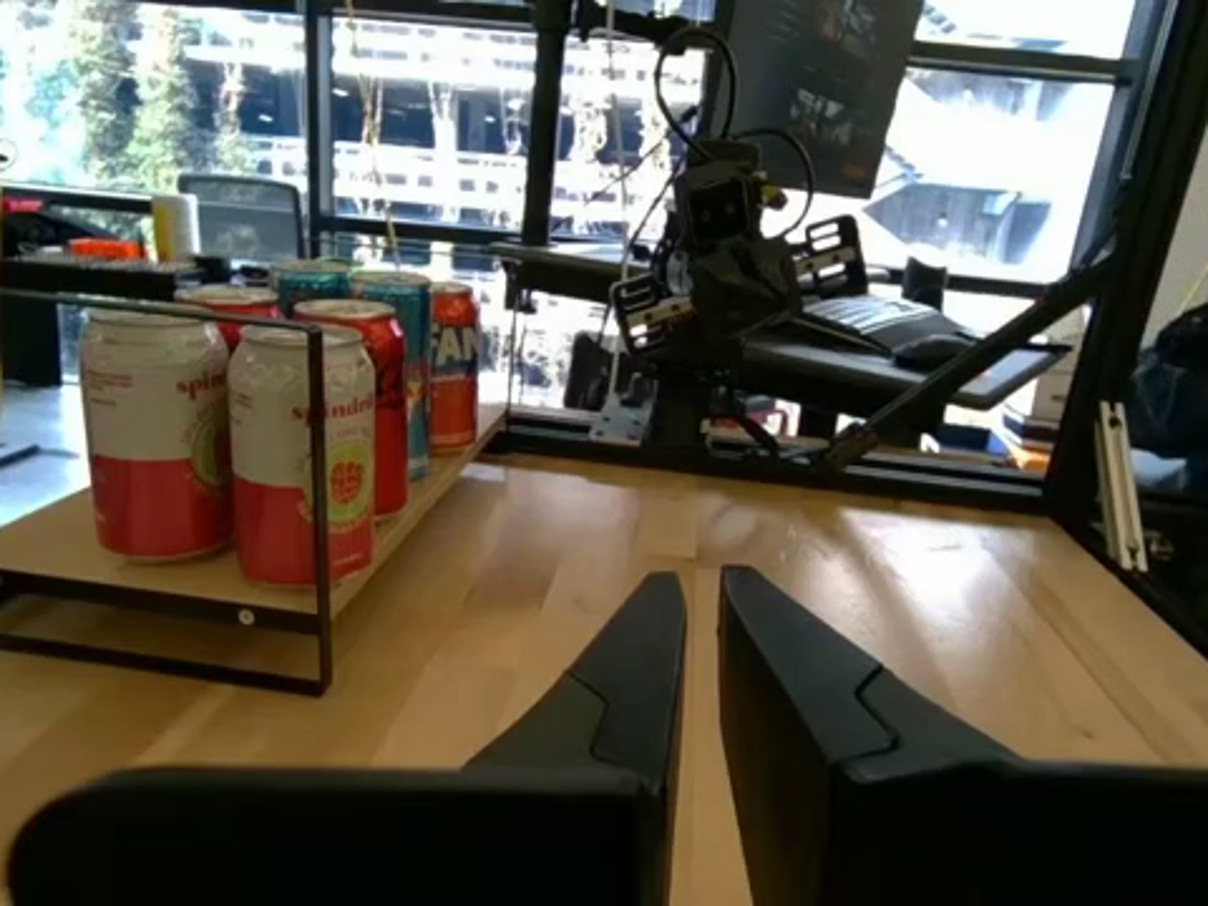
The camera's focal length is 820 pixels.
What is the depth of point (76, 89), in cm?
305.1
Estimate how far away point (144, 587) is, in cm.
38.3
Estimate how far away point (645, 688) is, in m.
0.070
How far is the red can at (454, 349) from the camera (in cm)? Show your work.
True span ≈ 12.3 cm
Opposite edges: (454, 283), (454, 451)
Span in pixels = 451 − 283 = 168 px
Distance = focal length × true span / span in pixels = 820 × 12.3 / 168 = 60.0 cm
